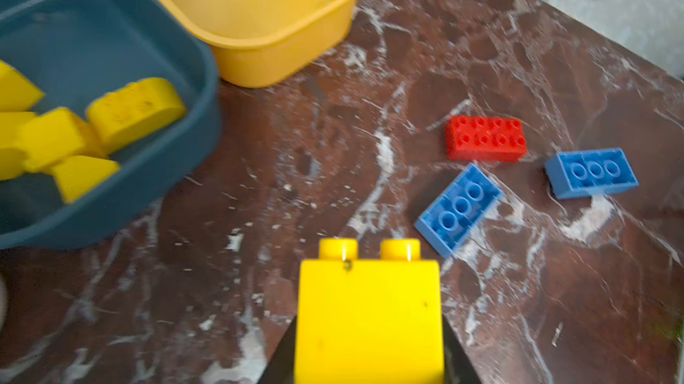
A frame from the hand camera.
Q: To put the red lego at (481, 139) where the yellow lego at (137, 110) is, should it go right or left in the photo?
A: Left
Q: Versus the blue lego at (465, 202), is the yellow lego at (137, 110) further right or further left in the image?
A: Left
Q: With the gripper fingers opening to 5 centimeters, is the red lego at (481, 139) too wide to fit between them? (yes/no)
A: No
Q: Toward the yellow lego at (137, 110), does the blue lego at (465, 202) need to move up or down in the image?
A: Up
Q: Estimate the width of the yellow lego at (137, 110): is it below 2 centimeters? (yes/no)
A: No
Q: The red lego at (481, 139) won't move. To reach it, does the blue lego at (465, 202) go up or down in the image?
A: Up
